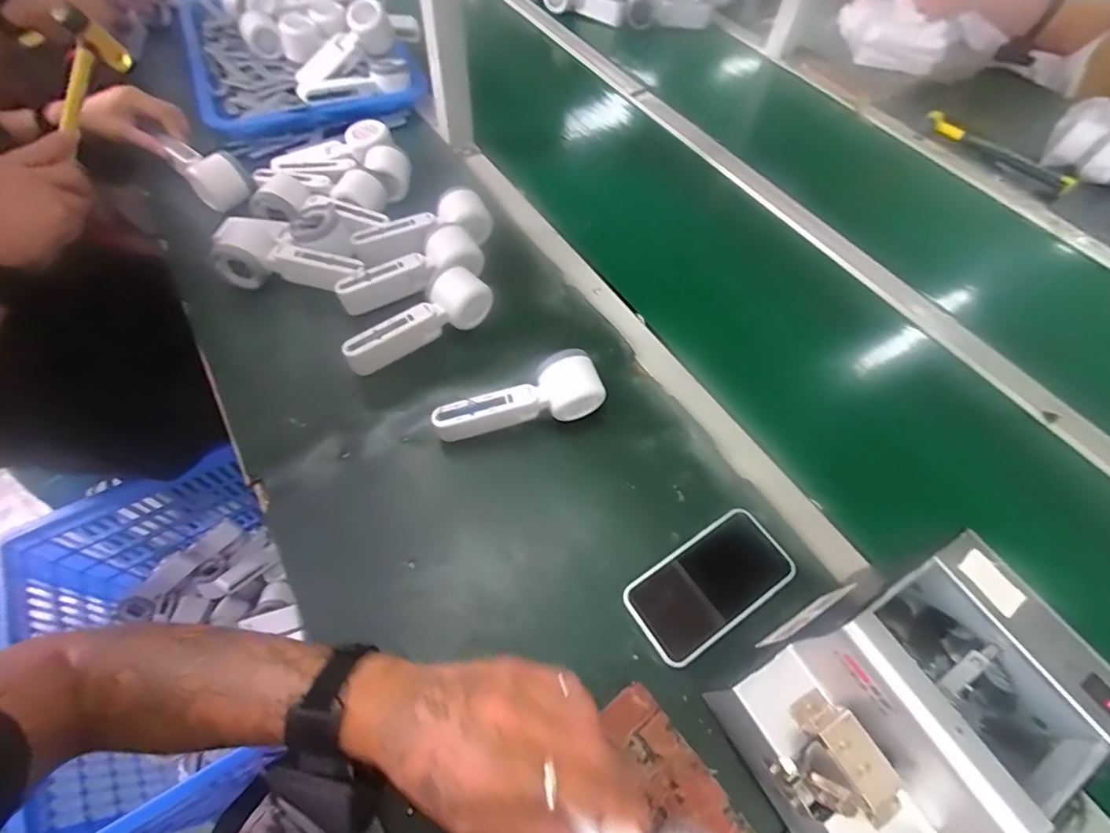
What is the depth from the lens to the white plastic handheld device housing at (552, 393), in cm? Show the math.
Edges: (442, 440), (596, 368)
Actual size across the view ≈ 16.9 cm
Size in the image = √((596 − 442)² + (440 − 368)²) = 170 px
Focal length ≈ 510 px
Depth = focal length × actual size ÷ size in the image = 510 × 16.9 ÷ 170 = 50.7 cm
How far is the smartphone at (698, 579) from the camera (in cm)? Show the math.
Edges: (646, 637), (773, 538)
Actual size across the view ≈ 13.9 cm
Size in the image = √((773 − 646)² + (637 − 538)²) = 161 px
Depth = focal length × actual size ÷ size in the image = 510 × 13.9 ÷ 161 = 44.0 cm
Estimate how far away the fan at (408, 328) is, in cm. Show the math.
Edges: (356, 373), (483, 282)
Actual size across the view ≈ 17.0 cm
Size in the image = √((483 − 356)² + (373 − 282)²) = 156 px
Depth = focal length × actual size ÷ size in the image = 510 × 17.0 ÷ 156 = 55.6 cm
